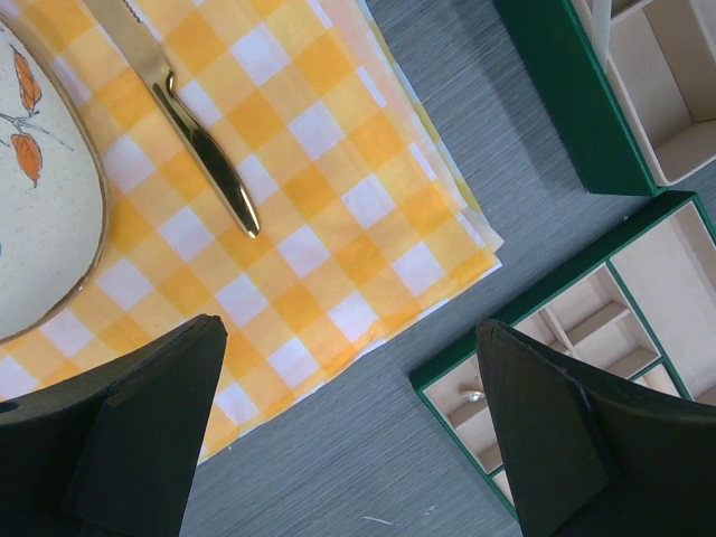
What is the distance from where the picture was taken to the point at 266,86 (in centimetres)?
25.2

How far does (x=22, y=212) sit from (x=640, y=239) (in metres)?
0.385

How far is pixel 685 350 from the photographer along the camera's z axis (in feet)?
1.029

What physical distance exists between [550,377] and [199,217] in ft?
0.740

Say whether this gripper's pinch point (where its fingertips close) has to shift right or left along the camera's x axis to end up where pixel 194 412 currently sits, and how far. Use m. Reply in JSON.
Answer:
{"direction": "left", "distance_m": 0.043}

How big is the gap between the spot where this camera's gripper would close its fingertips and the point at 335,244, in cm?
12.8

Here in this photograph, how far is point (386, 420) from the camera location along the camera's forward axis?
312 mm

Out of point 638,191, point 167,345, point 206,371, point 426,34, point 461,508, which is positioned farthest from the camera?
point 461,508

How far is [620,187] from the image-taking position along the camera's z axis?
24.9 cm

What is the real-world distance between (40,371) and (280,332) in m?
0.155

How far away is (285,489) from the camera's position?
12.51 inches

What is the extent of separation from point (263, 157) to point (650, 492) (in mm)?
243

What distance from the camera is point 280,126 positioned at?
25.7cm

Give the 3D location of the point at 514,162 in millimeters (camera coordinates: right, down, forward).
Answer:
(98, -69, 278)

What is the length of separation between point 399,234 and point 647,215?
16.2 cm

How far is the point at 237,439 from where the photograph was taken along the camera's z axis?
304 millimetres

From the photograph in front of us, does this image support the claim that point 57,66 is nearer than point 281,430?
Yes

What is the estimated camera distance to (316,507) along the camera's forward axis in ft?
1.060

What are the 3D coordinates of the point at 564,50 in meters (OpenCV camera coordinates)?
(0.106, -0.114, 0.225)

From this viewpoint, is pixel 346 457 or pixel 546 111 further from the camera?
pixel 346 457

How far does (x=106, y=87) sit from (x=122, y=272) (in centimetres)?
10.6

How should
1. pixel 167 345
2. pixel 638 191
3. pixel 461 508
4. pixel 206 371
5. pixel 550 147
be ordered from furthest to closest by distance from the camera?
pixel 461 508, pixel 550 147, pixel 638 191, pixel 206 371, pixel 167 345

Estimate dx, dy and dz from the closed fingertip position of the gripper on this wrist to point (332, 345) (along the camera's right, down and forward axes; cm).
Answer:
(-1.3, 2.9, 13.1)

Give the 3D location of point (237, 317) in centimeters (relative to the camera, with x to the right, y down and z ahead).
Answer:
(-7.7, 2.9, 27.7)

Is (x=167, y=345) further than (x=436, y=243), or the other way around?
(x=436, y=243)

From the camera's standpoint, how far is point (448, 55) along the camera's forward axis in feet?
0.855

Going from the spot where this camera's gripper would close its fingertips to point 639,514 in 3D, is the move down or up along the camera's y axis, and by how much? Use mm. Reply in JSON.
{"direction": "down", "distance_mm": 20}
